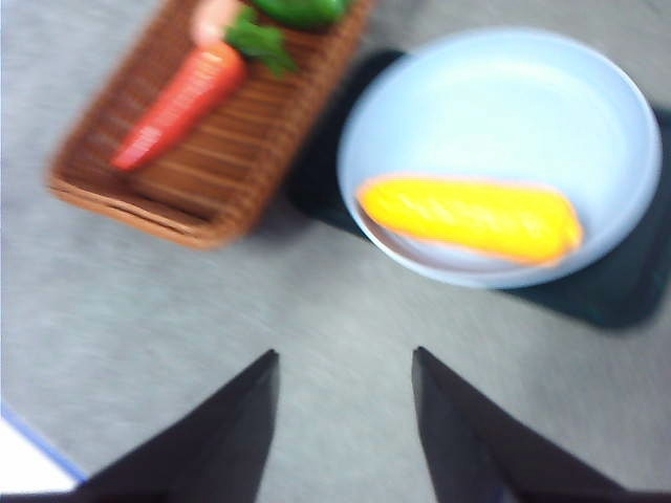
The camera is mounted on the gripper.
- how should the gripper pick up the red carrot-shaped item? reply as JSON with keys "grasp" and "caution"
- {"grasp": "close the jaws across the narrow width of its body, around the middle", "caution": "avoid hitting the container rim and don't pull on the green top"}
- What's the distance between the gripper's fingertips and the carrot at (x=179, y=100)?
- 33.8cm
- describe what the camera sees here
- A gripper's two dark fingers over a grey surface, with a brown woven basket holding a red carrot-shaped item and something green, and a pale blue dish with a yellow corn-like item on a dark tray.
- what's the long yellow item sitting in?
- a pale blue round dish
